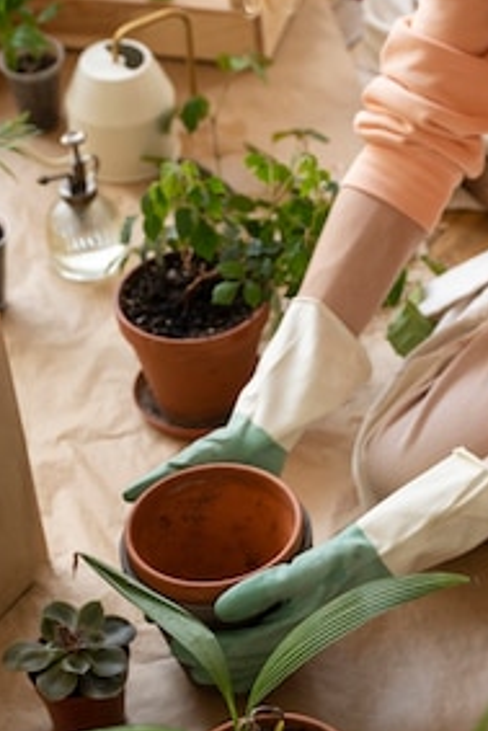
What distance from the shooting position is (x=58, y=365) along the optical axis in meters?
2.09

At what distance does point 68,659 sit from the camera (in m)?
1.61

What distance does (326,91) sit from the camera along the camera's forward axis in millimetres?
2414

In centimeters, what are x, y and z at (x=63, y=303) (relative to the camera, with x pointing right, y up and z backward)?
(-20, 7, -217)

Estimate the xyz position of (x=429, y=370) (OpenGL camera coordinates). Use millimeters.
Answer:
(189, -5, -1929)

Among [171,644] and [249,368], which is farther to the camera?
[249,368]

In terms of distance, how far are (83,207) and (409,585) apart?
29.3 inches

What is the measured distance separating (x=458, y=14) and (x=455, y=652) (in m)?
0.62

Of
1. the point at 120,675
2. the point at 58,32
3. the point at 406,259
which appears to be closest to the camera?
the point at 120,675

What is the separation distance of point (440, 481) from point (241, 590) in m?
0.22

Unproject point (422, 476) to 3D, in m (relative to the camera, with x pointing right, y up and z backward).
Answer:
(0.16, -0.10, -1.74)

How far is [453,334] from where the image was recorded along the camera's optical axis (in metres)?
1.95

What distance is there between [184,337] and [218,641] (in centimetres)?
42

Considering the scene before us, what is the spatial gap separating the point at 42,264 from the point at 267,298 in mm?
377

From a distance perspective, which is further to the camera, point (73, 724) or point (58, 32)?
point (58, 32)

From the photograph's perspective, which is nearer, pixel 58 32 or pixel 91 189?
pixel 91 189

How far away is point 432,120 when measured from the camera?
6.25 feet

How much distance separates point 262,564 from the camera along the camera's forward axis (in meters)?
1.75

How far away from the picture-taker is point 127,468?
1.98 m

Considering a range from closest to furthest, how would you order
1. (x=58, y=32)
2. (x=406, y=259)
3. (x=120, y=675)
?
(x=120, y=675), (x=406, y=259), (x=58, y=32)

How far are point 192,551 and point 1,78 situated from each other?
0.93 metres

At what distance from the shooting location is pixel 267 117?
239cm

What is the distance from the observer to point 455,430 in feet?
6.08
